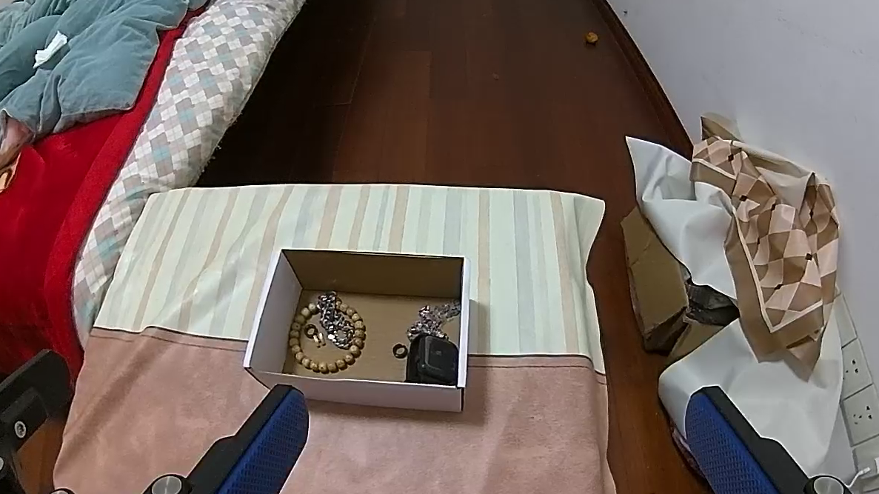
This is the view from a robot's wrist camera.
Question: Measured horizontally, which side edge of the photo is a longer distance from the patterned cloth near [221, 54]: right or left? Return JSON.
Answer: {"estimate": "right"}

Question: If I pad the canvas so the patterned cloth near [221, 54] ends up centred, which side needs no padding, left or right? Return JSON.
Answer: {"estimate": "right"}

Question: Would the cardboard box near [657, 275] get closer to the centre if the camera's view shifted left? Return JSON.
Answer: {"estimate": "no"}

